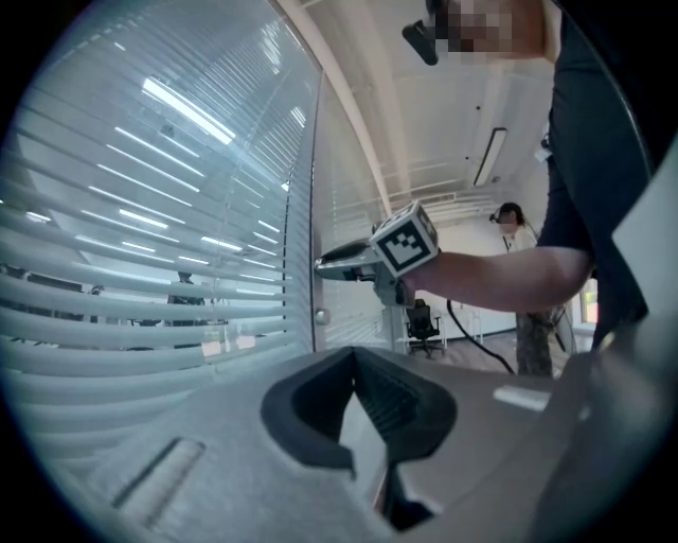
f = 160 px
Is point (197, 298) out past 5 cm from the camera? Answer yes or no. Yes
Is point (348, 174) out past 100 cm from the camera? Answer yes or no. No
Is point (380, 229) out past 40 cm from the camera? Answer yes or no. No
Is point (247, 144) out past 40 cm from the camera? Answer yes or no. No
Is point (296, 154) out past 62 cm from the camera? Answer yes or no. No
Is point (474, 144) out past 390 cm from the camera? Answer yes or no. No
